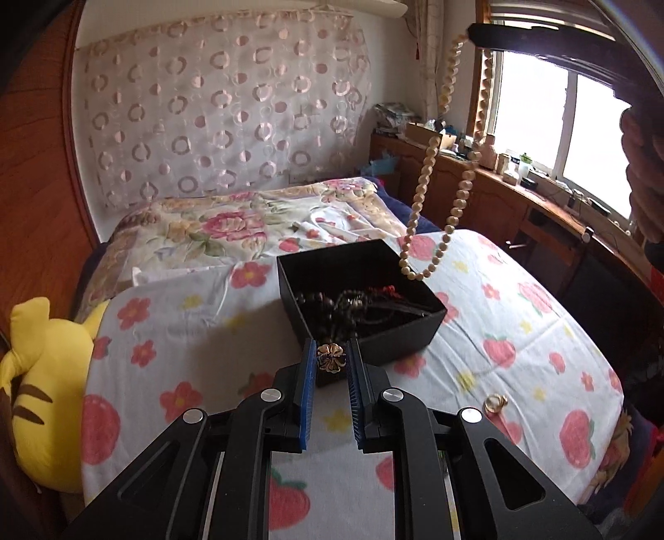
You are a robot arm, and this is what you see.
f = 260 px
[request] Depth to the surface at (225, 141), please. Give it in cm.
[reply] 157.2cm
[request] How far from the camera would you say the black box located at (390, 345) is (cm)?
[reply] 20.9cm
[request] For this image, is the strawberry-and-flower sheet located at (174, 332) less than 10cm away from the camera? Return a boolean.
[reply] false
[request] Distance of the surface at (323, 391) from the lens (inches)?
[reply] 8.3in
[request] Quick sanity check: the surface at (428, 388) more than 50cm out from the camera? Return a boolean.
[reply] false
